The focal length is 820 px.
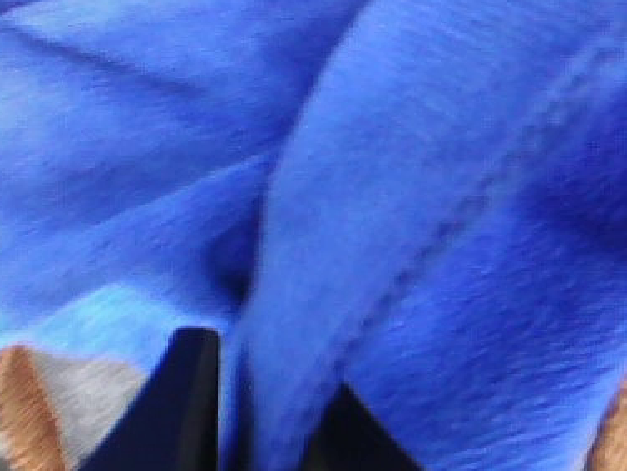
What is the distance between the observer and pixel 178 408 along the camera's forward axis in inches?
3.64

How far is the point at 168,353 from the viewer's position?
0.106 m

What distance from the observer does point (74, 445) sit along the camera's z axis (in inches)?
7.80

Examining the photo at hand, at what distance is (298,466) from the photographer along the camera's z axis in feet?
0.304

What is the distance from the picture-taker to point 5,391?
0.672ft
